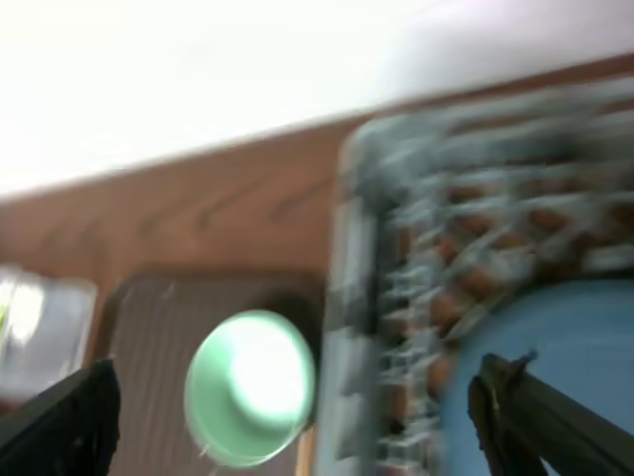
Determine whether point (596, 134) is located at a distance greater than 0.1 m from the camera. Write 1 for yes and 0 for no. 1
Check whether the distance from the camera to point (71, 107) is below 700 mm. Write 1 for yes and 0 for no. 1
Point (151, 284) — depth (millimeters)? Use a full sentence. The range from the camera to point (151, 284) is 508 mm.
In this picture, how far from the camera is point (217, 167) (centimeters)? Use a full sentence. The camera sees point (217, 167) at a depth of 53.5 cm.
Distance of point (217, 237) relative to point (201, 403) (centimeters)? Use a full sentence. The Euclidean distance from point (201, 403) to point (217, 237) measures 19.0 cm.
